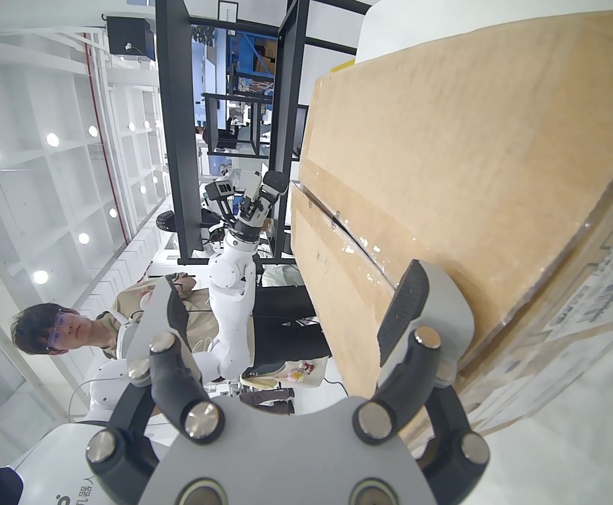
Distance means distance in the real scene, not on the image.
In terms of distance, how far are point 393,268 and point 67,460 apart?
524 mm

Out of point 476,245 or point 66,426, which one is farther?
point 66,426

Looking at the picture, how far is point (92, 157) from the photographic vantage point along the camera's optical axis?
370.9 cm

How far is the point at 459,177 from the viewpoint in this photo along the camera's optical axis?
0.304ft

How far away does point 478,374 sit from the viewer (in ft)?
0.289

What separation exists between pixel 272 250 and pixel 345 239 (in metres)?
0.685

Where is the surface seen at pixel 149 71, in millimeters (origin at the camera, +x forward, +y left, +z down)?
(3791, 2670, -3217)

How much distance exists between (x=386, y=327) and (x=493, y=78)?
103 millimetres

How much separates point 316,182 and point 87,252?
4822 mm

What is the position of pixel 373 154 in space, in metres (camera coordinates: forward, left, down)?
(0.155, -0.050, -0.067)

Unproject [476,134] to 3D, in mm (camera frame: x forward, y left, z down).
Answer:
(85, -69, -46)

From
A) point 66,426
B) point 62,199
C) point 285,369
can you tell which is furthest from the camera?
point 62,199

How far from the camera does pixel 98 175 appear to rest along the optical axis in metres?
3.878

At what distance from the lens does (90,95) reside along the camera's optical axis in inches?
138.86

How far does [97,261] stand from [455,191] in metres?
5.150

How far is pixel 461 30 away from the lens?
9.69 inches

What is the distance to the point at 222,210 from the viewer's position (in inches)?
19.10

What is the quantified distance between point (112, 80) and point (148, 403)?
18.948 feet

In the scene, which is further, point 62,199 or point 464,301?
point 62,199

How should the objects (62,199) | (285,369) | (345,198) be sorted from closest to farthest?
(345,198) → (285,369) → (62,199)

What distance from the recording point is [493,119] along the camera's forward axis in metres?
0.078

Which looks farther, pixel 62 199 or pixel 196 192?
pixel 62 199

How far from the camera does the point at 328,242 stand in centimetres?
23.0
